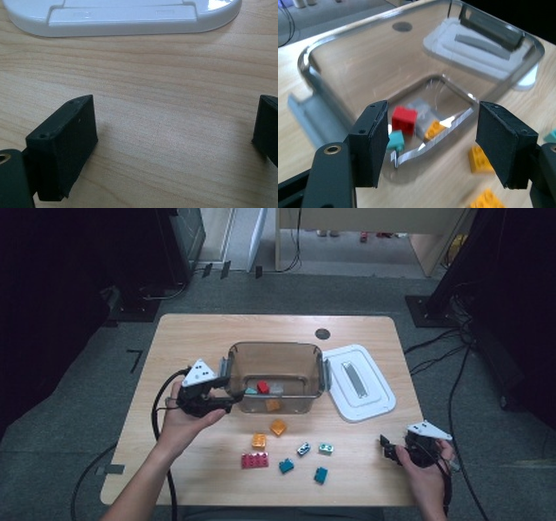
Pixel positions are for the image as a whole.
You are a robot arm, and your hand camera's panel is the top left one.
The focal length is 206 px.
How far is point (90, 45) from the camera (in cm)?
13.1
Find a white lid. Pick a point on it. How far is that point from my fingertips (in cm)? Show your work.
Where the fingertips would meet: pixel (174, 106), depth: about 11.2 cm
White lid: pixel (123, 5), depth: about 13.7 cm
Forward = object depth - fingertip depth = 13.7 - 11.2 = 2.5 cm
Right of the fingertips: about -3.2 cm
Down from the fingertips: about -6.6 cm
Distance = sqrt(forward^2 + right^2 + down^2) = sqrt(2.5^2 + (-3.2)^2 + (-6.6)^2) = 7.7 cm
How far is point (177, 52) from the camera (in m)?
0.129
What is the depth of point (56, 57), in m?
0.127
